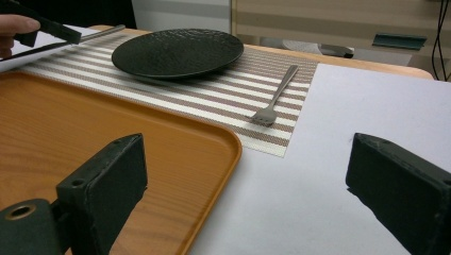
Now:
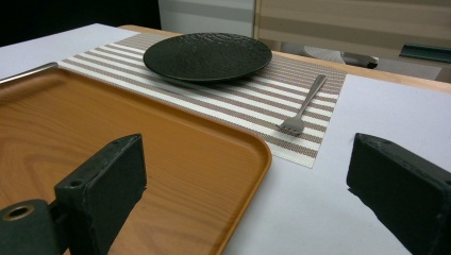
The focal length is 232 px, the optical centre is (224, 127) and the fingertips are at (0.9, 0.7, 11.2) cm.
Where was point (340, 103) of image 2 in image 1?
[312, 92]
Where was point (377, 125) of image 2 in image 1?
[347, 112]
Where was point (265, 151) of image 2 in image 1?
[235, 143]
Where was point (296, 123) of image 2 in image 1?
[268, 114]
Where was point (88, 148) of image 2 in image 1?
[52, 153]
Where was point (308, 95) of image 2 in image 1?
[279, 86]
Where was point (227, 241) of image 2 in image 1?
[194, 237]
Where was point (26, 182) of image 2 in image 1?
out of view
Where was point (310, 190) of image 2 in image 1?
[281, 179]
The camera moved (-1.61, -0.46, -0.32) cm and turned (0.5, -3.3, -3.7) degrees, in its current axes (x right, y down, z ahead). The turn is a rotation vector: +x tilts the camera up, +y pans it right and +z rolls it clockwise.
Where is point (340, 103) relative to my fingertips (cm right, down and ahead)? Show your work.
Match in image 1: (312, 92)
Lens distortion: small, but the parallax is too slight for a reliable depth
Depth by eye ~ 30.0 cm
Right of the camera = (x - centre x) * depth / focal length = (340 - 224) * 30.0 / 232 = 15.0 cm
Down from the camera = (y - centre y) * depth / focal length = (103 - 127) * 30.0 / 232 = -3.1 cm
Offset = (right, down, depth) - fingertips = (15.0, -3.1, 30.0) - (0.9, 0.7, 11.2) = (14.1, -3.8, 18.8) cm
Between the fingers? no
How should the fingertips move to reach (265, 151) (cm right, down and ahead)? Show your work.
Match in image 1: (235, 143)
Lens distortion: small
With the camera's turn undone = (235, 143) rotated by (-0.5, 3.3, 3.7) degrees = (247, 146)
Parallax in x = 247 - 265 = -18 px
Pixels from centre = 247 - 224 = 23 px
Depth = (focal length * move right - pixels from centre * move ahead) / parallax = (232 * (-1.61) - 23 * (-0.32)) / (-18) = (-373.52 - (-7.36)) / (-18) = -366.16 / (-18) = 20.3 cm
Right of the camera = (x - centre x) * depth / focal length = (265 - 224) * 20.3 / 232 = 3.6 cm
Down from the camera = (y - centre y) * depth / focal length = (151 - 127) * 20.3 / 232 = 2.1 cm
Offset = (right, down, depth) - fingertips = (3.6, 2.1, 20.3) - (0.9, 0.7, 11.2) = (2.7, 1.4, 9.1) cm
Between the fingers? no
